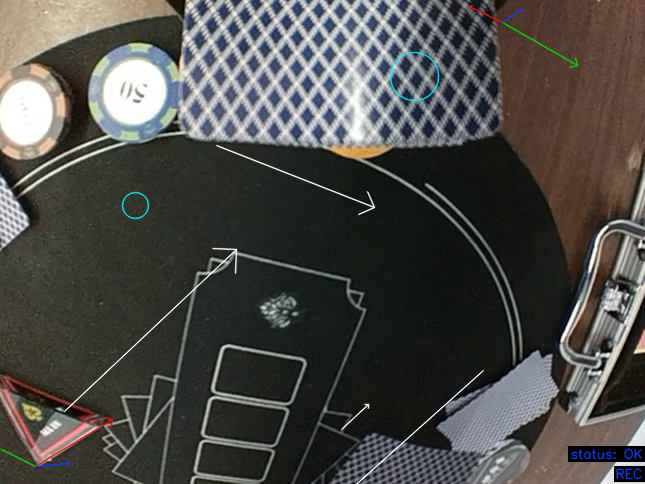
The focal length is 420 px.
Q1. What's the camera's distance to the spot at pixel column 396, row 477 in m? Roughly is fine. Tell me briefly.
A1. 0.16 m, roughly.

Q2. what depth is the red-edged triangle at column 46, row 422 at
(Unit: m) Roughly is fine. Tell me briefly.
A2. That's 0.20 m.

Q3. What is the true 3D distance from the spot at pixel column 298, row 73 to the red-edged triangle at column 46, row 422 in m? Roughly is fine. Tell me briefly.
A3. approx 0.25 m

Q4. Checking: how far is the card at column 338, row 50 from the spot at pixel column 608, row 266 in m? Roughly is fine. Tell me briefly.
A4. Looks like 0.27 m.

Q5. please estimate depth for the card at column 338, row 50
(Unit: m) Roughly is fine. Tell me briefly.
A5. Looks like 0.06 m.

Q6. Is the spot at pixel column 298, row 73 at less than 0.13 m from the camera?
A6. Yep.

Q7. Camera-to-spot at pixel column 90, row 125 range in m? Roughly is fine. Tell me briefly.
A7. I'd estimate 0.16 m.

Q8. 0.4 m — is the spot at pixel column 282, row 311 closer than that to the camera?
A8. Yep.

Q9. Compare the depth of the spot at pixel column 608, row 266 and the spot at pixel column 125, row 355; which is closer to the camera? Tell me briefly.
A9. the spot at pixel column 125, row 355

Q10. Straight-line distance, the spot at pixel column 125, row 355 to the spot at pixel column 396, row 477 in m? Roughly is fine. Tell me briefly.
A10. About 0.14 m apart.

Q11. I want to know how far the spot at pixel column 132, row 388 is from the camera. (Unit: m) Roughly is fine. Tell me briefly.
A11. 0.21 m from the camera.

